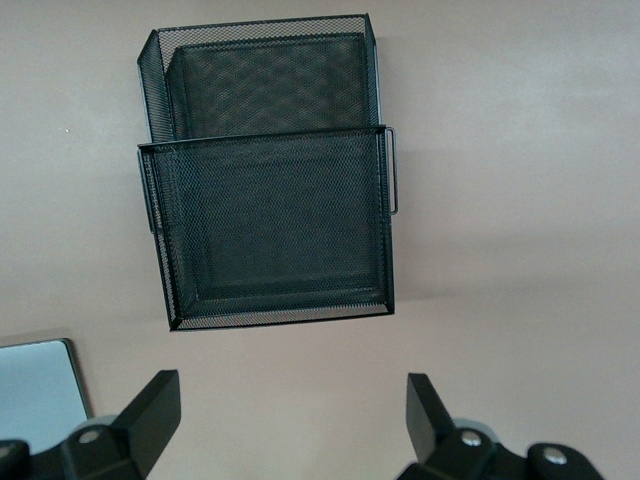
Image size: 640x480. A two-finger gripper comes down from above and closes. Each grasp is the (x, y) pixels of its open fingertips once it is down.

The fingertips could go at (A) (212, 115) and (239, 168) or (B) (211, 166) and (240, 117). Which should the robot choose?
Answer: A

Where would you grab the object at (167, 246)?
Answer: [[249, 115], [251, 165]]

